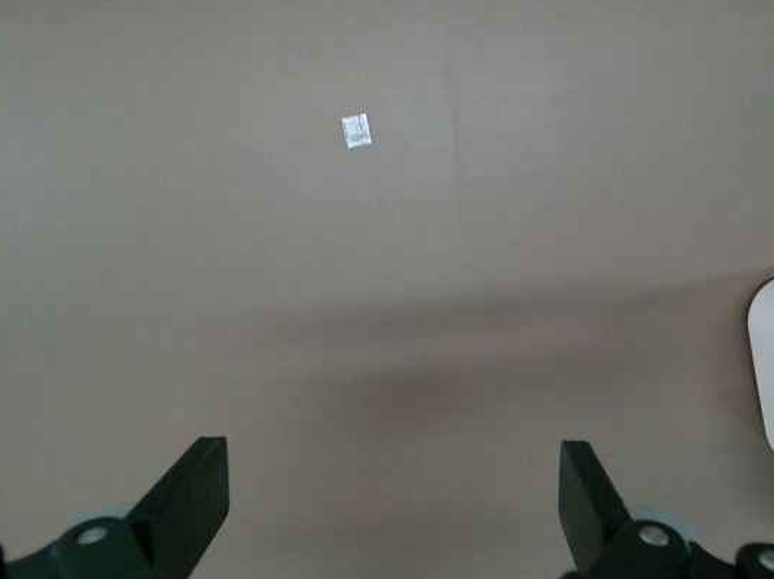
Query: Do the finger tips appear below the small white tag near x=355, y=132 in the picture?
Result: Yes.
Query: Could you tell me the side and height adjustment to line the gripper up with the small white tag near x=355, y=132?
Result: About 6.2 centimetres to the left and 13.0 centimetres up.
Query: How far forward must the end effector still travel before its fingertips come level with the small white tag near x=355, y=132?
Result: Close to 37.4 centimetres.
